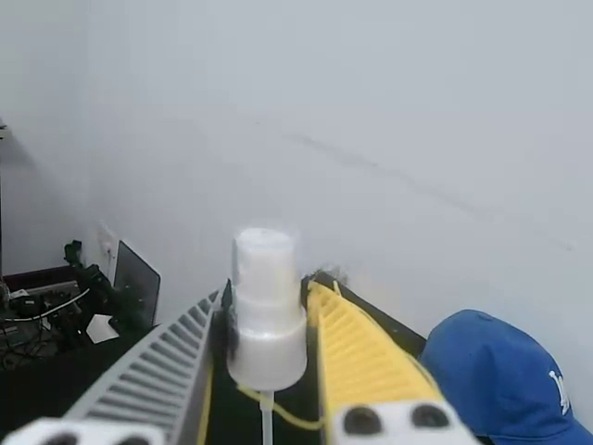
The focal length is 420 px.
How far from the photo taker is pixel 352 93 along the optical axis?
750 millimetres

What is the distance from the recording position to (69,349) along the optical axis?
1609 millimetres

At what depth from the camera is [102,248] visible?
5.529 ft

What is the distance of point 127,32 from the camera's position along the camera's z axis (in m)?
1.345

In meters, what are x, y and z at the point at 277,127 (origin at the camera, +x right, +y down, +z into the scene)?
(-0.018, -0.191, 0.894)

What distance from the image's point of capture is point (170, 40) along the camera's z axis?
1167 mm

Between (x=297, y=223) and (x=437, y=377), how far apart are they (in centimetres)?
43.4

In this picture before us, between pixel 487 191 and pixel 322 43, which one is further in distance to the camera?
pixel 322 43

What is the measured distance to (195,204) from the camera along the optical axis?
1.158 metres

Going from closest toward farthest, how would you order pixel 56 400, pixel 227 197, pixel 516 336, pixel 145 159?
pixel 56 400, pixel 516 336, pixel 227 197, pixel 145 159

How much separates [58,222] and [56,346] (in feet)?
1.677

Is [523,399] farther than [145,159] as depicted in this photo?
No

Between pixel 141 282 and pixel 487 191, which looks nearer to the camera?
pixel 487 191

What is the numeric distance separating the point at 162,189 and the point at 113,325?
0.560 m

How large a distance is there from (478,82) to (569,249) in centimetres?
25.4

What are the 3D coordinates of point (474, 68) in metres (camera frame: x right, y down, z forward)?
(0.266, -0.211, 0.598)

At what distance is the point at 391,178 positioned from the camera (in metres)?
0.708

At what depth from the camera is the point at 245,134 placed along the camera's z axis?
975mm

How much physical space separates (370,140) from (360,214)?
5.18 inches

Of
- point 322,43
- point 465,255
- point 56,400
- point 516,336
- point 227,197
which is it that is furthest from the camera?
point 227,197

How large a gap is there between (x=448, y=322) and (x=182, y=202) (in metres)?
0.840

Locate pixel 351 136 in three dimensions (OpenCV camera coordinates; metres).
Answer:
(0.118, -0.145, 0.758)

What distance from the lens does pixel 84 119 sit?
1673 millimetres
